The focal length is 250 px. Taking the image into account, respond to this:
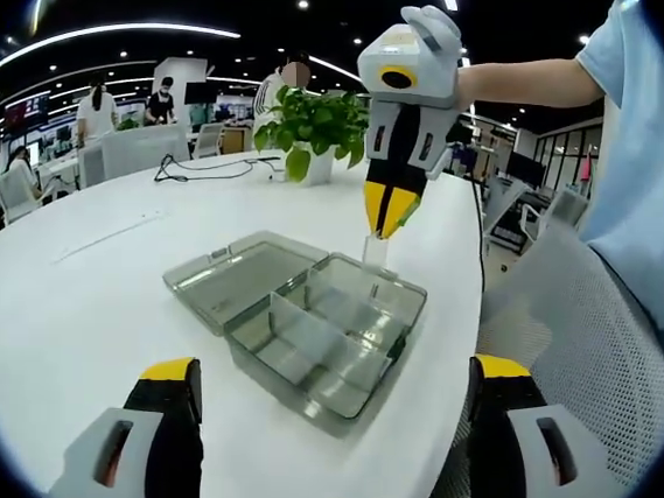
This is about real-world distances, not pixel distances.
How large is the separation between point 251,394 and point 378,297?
0.166m

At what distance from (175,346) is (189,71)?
5.708 metres

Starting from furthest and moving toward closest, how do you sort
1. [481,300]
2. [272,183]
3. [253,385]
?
[272,183]
[481,300]
[253,385]

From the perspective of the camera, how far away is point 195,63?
3.442m

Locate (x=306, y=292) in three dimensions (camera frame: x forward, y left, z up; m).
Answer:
(0.252, 0.027, -0.045)

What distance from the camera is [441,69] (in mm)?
128

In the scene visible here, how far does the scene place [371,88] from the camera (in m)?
0.171

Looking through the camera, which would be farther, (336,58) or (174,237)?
(336,58)

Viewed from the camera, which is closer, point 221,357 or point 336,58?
point 221,357

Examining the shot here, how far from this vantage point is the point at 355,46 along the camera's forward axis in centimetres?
359.9

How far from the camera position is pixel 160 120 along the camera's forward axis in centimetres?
259.5

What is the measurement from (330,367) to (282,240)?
0.597 ft

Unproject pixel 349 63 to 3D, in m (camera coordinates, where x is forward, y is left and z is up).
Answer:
(4.107, -0.365, 3.921)

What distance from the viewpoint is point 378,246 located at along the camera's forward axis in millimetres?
215

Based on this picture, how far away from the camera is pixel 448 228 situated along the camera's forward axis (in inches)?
21.82

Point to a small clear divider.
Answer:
(375,251)

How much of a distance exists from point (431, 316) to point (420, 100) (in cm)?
23.3

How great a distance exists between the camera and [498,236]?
2494 mm
